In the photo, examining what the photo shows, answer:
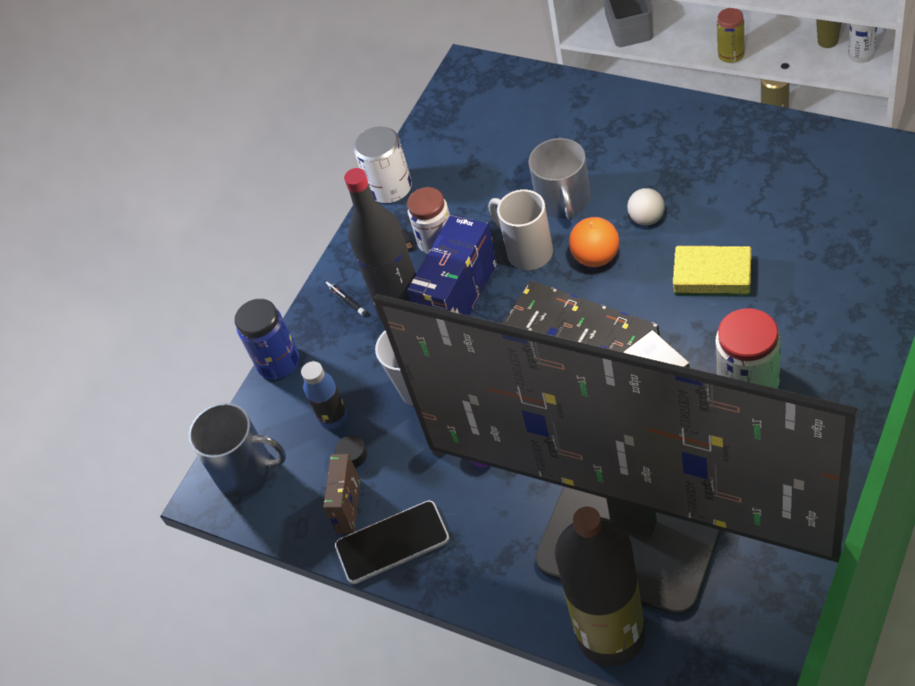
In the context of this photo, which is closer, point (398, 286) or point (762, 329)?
point (762, 329)

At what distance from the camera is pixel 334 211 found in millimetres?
3411

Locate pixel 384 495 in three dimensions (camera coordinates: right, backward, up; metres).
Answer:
(-0.102, -1.916, -0.213)

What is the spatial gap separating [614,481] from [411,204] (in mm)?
614

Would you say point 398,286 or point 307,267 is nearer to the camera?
point 398,286

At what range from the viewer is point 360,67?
3.700m

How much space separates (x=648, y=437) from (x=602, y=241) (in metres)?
0.536

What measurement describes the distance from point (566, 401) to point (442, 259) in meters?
0.510

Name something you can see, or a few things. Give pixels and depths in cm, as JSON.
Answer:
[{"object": "bottle", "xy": [377, 242], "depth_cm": 192.8}]

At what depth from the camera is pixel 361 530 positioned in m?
1.881

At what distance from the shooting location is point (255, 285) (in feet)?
10.880

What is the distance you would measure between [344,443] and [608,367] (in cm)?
59.1

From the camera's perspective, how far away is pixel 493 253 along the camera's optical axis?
2.096 m

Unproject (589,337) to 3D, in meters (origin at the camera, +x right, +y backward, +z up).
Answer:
(0.191, -1.983, 0.008)

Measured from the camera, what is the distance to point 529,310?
6.660ft

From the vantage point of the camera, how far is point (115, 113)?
376.6 centimetres

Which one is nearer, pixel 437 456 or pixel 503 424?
pixel 503 424

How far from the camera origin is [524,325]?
2.015 metres
